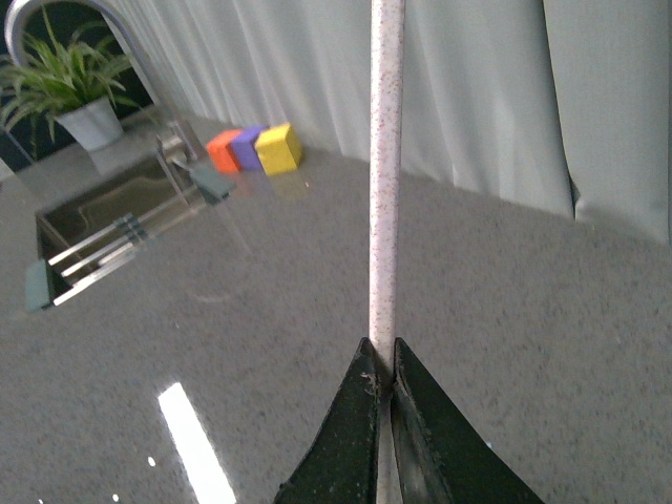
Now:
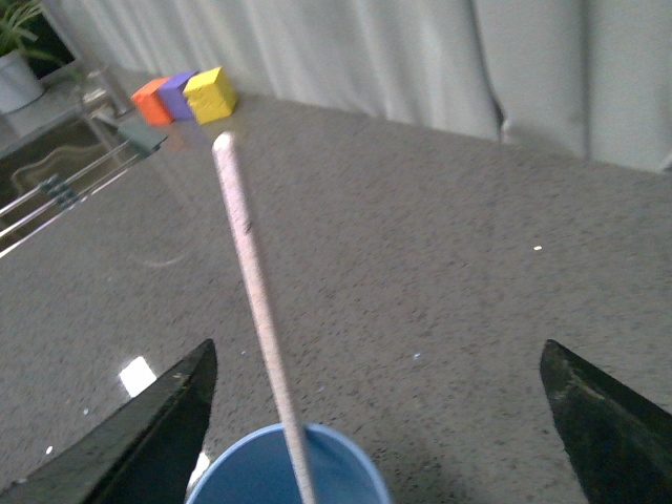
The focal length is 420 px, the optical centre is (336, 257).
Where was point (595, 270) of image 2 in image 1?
out of view
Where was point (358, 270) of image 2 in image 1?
[426, 344]
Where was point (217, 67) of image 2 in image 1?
[287, 123]
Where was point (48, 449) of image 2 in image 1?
[115, 497]
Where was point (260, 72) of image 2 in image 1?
[329, 131]
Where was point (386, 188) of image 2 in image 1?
[454, 258]
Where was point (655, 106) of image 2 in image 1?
out of view
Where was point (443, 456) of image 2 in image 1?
out of view
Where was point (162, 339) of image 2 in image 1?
[227, 395]
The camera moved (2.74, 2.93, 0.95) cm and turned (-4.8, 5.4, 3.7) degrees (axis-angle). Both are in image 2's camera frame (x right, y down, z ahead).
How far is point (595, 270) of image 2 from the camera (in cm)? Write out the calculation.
Same point in image 1: out of view, so can't triangulate
Depth ≈ 28.9 cm
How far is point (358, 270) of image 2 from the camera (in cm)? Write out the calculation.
Same point in image 1: (426, 344)
Lens distortion: small
Corrected for the turn = (426, 344) rotated by (4.8, -5.4, -3.7) degrees = (389, 302)
Parallax in y = 302 − 270 = 32 px
Pixels from centre = 302 − 257 = 45 px
Depth = (focal length × move down − pixels from centre × move ahead) ÷ parallax = (420 × 2.93 − 45 × 0.95) ÷ 32 = (1230.6 − 42.75) ÷ 32 = 1187.85 ÷ 32 = 37.1 cm
